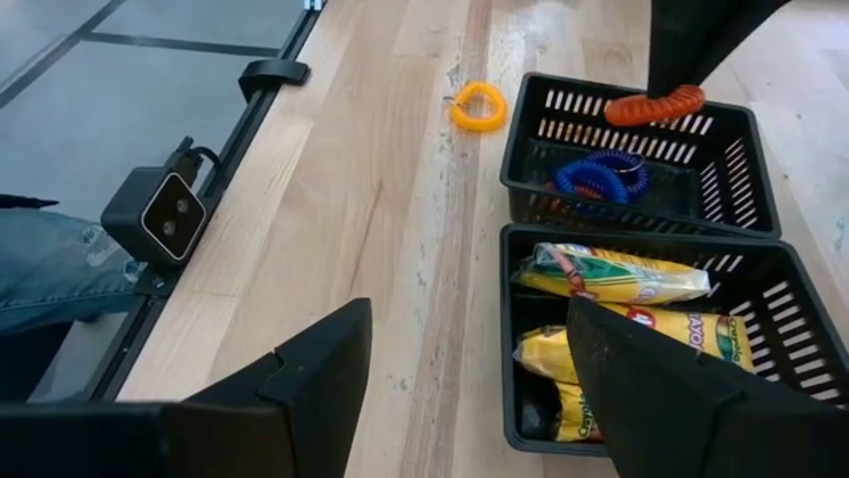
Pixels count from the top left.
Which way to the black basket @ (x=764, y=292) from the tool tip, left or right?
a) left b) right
b)
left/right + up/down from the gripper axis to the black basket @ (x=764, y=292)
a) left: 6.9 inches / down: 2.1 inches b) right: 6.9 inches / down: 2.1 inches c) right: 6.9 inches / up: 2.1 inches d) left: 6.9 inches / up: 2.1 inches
b)
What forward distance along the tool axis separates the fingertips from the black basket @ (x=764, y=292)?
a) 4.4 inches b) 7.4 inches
a)
